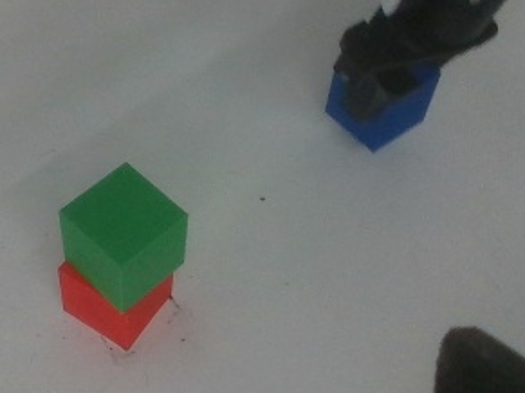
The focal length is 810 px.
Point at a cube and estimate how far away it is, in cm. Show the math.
Pixel: (125, 224)
Edge pixels: (82, 275), (163, 195)
Span in the image = sqrt((163 - 82)^2 + (275 - 195)^2) = 114 px
Physical span: about 6.5 cm
Distance = focal length * physical span / span in the image = 810 * 6.5 / 114 = 46.2 cm
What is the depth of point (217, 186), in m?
0.566
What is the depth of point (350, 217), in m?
0.551
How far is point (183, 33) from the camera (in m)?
0.655
